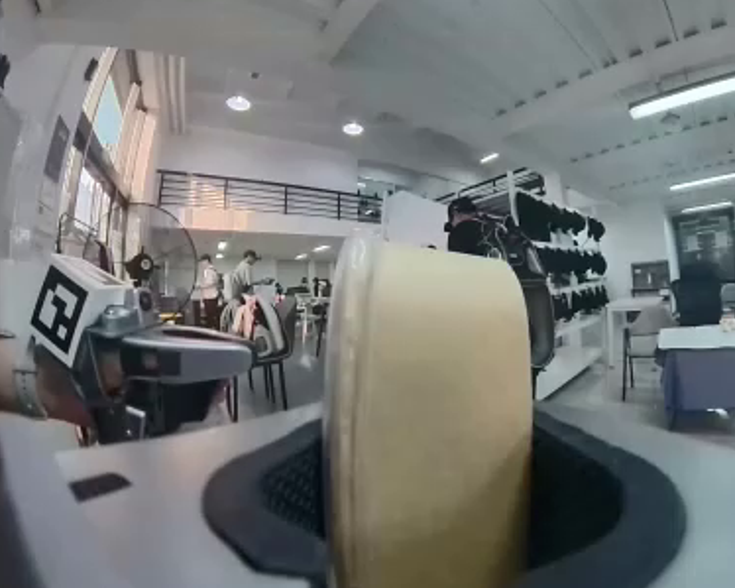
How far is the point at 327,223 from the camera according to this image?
7.39 m

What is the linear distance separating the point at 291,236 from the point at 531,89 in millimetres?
6094

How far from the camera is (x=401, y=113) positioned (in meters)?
2.19

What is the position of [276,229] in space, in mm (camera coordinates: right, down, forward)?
(-2161, -1464, 6925)

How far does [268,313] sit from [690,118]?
468.8cm

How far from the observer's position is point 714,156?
84.61 inches

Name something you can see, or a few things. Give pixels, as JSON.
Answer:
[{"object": "container", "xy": [423, 474]}]

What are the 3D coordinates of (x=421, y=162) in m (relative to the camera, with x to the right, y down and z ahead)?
(1.462, -3.831, 8.001)

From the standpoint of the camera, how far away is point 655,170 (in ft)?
10.10

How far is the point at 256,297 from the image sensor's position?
2076 mm

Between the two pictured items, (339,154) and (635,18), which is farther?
(339,154)

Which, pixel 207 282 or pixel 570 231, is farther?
pixel 207 282

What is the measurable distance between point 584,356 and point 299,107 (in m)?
6.84

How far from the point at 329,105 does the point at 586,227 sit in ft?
18.46

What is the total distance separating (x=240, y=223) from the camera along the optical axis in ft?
21.67

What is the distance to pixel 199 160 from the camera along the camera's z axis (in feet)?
20.05

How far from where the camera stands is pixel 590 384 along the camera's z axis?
2.38m

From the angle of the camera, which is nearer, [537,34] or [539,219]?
[537,34]
